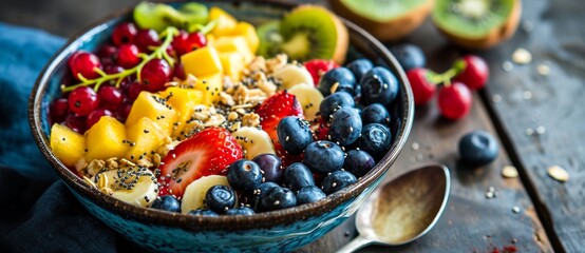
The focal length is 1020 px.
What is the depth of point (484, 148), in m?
0.461
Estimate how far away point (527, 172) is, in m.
0.462
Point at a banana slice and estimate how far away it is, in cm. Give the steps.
Position in the image: (128, 185)
Edge pixels: (88, 179), (157, 191)
Span in the image = sqrt((157 - 88)**2 + (191 - 179)**2) = 70 px
Physical span ~ 2.7 cm
Distance = focal length * physical span / span in the image = 1020 * 2.7 / 70 = 39.3 cm
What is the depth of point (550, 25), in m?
0.560
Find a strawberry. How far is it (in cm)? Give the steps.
Position in the image: (197, 159)
Edge pixels: (159, 182), (234, 138)
Span in the image = sqrt((234 - 159)**2 + (182 - 138)**2) = 87 px
Physical span ~ 3.3 cm
Distance = focal length * physical span / span in the image = 1020 * 3.3 / 87 = 38.7 cm
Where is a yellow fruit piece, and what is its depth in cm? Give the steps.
Position in the image: (153, 111)
Edge pixels: (132, 104), (176, 119)
Span in the image = sqrt((176 - 132)**2 + (119 - 104)**2) = 46 px
Physical span ~ 1.9 cm
Distance = focal length * physical span / span in the image = 1020 * 1.9 / 46 = 42.1 cm
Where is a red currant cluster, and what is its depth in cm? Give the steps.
Position in the image: (119, 64)
Edge pixels: (51, 116), (201, 33)
Span in the image = sqrt((201 - 51)**2 + (116 - 33)**2) = 171 px
Physical span ~ 7.3 cm
Distance = focal length * physical span / span in the image = 1020 * 7.3 / 171 = 43.5 cm
